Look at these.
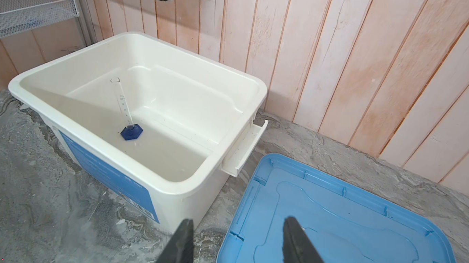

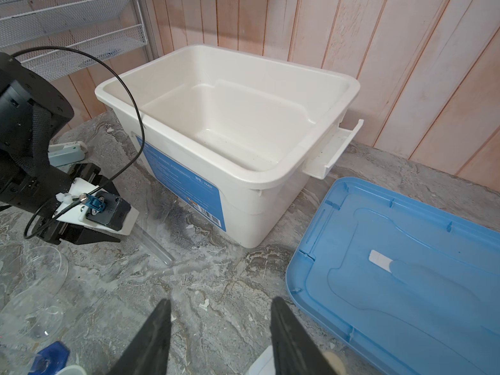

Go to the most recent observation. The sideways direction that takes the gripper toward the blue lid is right.
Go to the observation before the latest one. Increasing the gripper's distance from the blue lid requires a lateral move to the left.
